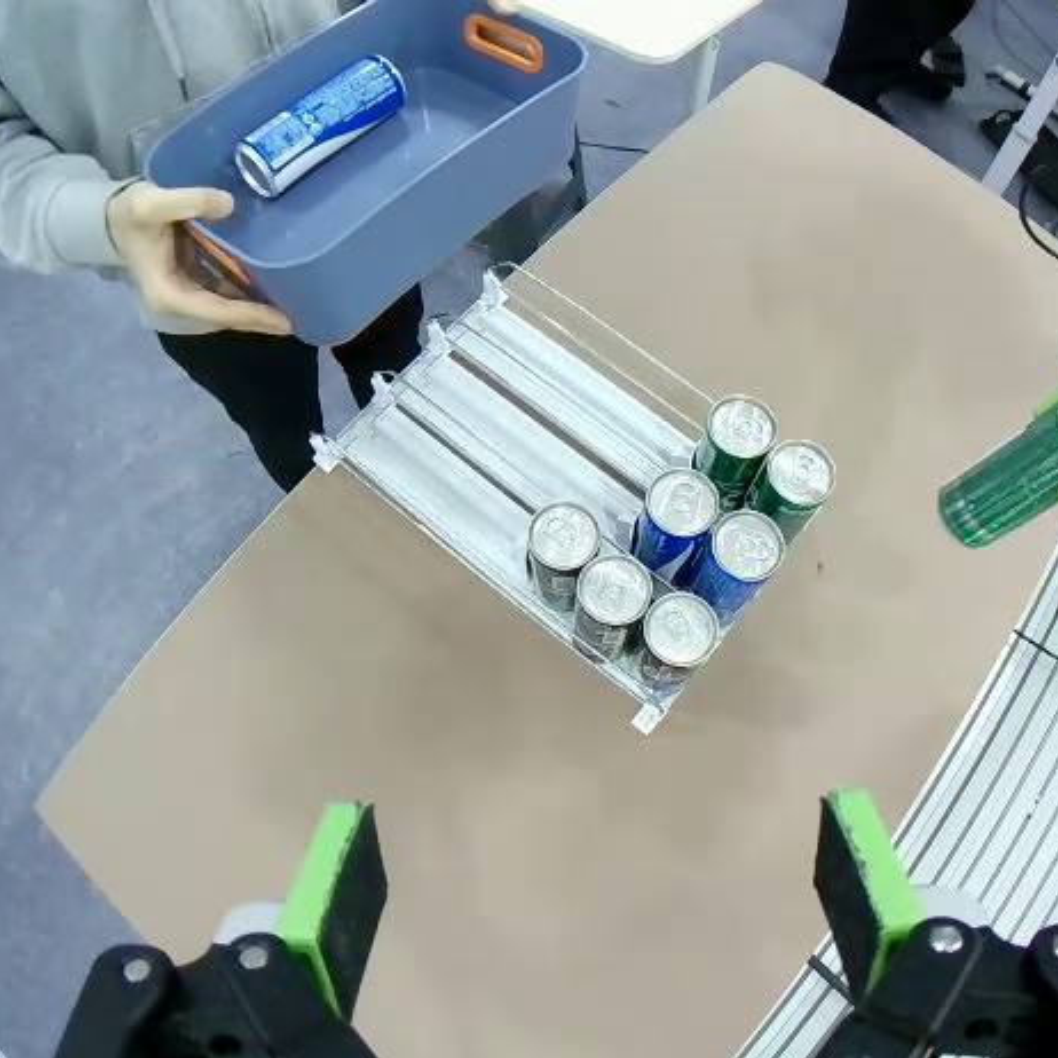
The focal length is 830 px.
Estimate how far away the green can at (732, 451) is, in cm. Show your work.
Actual span ≈ 4.5 cm
Edge pixels: (705, 437), (760, 465)
Apparent span = √((760 − 705)² + (465 − 437)²) = 62 px
Distance from the camera = focal length × actual span ÷ apparent span = 830 × 4.5 ÷ 62 = 60.2 cm
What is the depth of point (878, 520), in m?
0.727
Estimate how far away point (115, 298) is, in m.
1.760
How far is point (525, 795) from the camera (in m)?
0.635
